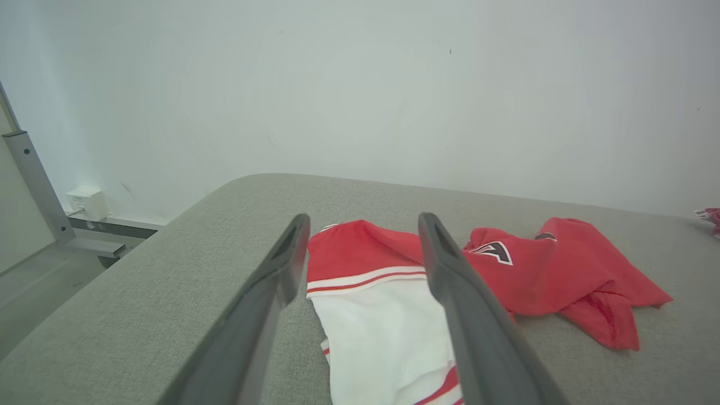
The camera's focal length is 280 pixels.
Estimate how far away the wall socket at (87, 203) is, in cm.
86.5
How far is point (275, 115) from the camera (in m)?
0.667
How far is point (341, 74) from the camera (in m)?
0.614
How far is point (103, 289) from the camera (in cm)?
27.0
